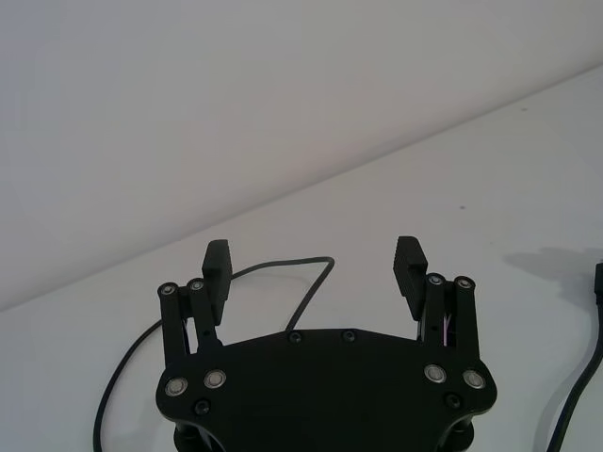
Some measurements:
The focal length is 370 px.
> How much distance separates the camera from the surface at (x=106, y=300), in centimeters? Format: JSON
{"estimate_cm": 44.6}
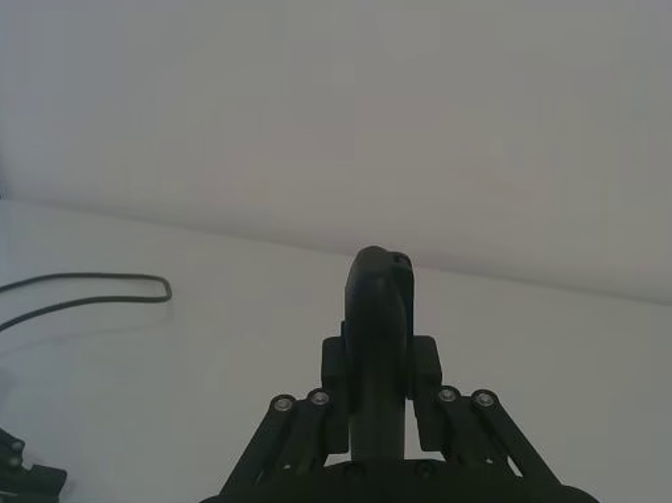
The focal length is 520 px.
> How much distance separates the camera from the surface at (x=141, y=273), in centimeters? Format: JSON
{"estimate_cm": 53.4}
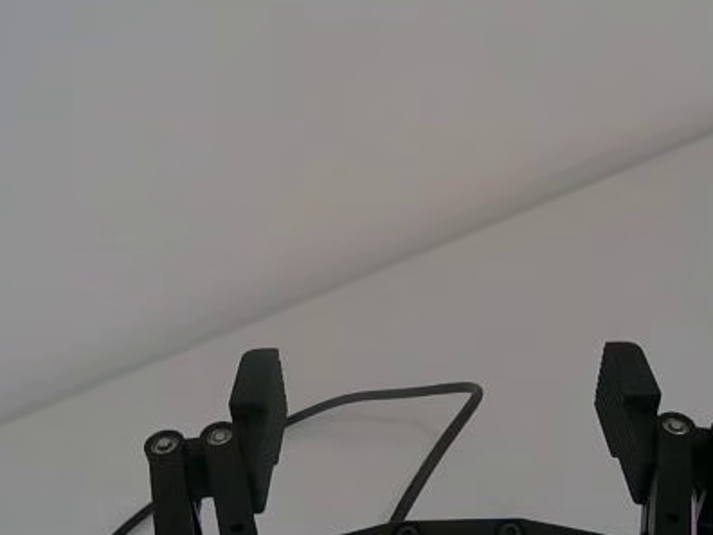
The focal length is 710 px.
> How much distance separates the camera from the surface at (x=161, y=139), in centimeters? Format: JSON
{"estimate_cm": 44.5}
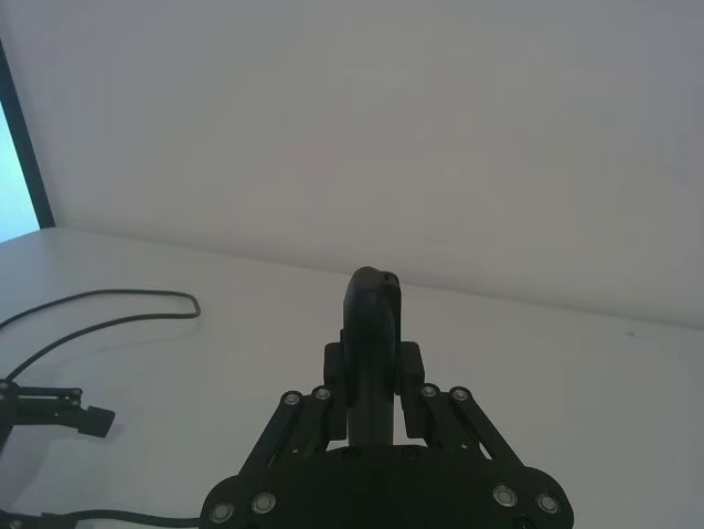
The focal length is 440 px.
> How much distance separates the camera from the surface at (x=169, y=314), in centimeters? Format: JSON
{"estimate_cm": 47.6}
